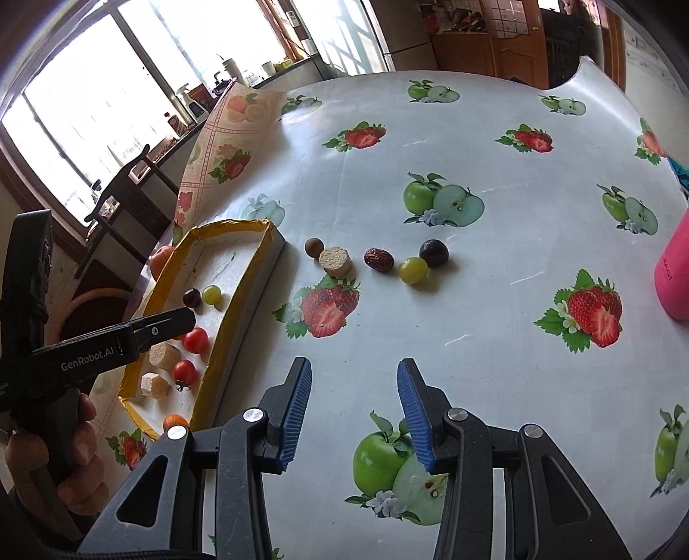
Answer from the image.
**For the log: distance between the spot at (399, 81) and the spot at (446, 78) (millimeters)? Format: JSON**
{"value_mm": 91}

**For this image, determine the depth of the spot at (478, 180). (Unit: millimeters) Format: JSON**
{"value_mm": 267}

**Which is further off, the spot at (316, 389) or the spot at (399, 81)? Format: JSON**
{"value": "spot at (399, 81)"}

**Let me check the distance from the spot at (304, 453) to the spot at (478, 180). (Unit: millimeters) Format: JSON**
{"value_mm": 335}

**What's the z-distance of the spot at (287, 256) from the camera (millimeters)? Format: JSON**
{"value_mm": 317}

